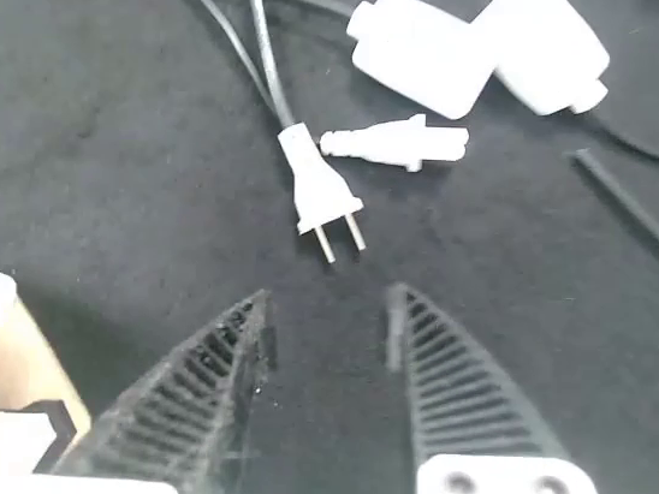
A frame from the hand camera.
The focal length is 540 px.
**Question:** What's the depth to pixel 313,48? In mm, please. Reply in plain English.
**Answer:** The range from the camera to pixel 313,48 is 223 millimetres.

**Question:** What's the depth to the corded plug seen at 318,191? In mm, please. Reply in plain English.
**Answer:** The range from the camera to the corded plug seen at 318,191 is 201 millimetres.

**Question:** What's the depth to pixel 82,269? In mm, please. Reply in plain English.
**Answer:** The range from the camera to pixel 82,269 is 206 millimetres.

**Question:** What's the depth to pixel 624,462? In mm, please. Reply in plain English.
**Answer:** The range from the camera to pixel 624,462 is 206 millimetres.

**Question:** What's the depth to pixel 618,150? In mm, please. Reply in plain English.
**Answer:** The range from the camera to pixel 618,150 is 224 millimetres.

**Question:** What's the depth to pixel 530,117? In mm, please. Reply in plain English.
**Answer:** The range from the camera to pixel 530,117 is 224 millimetres.

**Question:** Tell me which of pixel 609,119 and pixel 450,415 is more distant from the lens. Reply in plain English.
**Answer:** Comparing how far pixel 609,119 and pixel 450,415 are from the camera, the farther is pixel 609,119.

